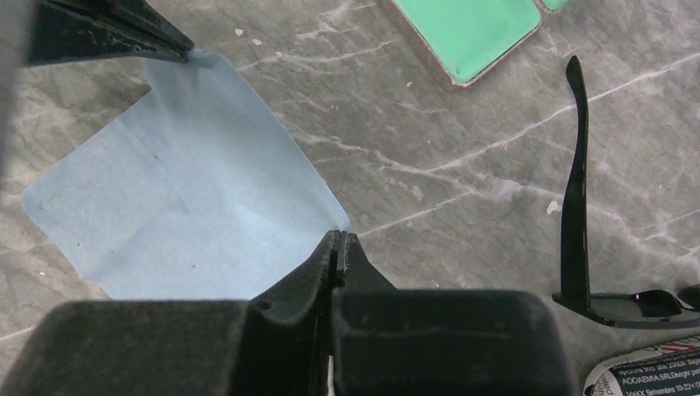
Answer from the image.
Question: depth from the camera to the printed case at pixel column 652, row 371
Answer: 199 millimetres

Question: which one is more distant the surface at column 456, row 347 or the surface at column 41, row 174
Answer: the surface at column 41, row 174

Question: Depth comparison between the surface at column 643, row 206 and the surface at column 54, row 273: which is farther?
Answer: the surface at column 643, row 206

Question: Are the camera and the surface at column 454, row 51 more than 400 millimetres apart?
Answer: no

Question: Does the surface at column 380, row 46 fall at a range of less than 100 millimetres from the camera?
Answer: no

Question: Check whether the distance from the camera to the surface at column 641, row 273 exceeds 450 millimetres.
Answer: no

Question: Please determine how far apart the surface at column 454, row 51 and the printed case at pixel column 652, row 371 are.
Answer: 211 millimetres

